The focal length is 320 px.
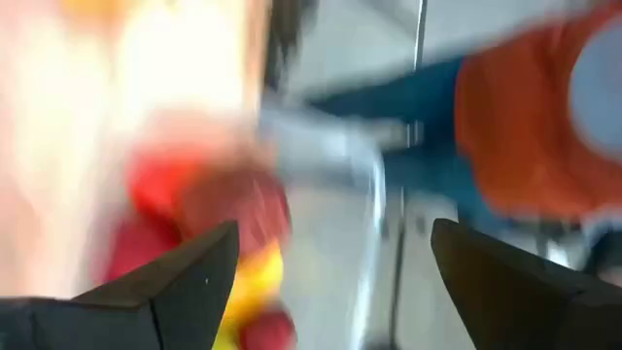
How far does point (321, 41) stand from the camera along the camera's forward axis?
4.183 ft

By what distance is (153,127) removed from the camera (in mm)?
270

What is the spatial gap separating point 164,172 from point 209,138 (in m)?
0.07

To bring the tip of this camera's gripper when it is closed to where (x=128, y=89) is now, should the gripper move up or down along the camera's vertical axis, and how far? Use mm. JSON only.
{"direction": "up", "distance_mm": 92}

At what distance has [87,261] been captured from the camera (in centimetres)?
24.2

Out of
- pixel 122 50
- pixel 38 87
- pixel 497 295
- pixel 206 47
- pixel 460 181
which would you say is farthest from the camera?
pixel 460 181

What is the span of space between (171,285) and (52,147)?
0.777ft

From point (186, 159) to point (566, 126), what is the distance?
0.49m

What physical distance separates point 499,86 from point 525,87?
40 millimetres

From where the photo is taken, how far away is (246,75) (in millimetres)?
321

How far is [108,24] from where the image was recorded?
24.5 cm

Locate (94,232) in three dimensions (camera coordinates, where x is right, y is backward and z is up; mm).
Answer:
(-171, -244, -43)

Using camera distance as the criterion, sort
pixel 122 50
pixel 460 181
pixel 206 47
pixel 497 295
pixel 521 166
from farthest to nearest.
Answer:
pixel 460 181, pixel 521 166, pixel 206 47, pixel 122 50, pixel 497 295

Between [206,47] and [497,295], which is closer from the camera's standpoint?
[497,295]

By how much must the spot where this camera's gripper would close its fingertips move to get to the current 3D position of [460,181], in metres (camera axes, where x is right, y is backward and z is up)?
(0.268, -0.485, 0.014)

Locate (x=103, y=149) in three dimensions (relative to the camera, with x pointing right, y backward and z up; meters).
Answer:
(-0.167, -0.248, 0.023)

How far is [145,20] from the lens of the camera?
0.854 feet

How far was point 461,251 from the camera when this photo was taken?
0.294 ft

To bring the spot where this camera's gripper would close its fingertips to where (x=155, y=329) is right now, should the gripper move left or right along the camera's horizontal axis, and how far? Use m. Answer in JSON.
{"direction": "left", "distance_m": 0.039}

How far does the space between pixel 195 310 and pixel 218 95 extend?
0.866ft

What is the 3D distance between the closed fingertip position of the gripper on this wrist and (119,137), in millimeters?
228

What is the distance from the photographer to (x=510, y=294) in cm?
7.1

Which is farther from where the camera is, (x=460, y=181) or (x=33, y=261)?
(x=460, y=181)

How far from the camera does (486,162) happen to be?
0.54 m

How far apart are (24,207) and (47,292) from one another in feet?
0.21

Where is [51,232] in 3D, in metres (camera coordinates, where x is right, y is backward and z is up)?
(-0.194, -0.232, -0.040)

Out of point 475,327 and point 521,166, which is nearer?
point 475,327
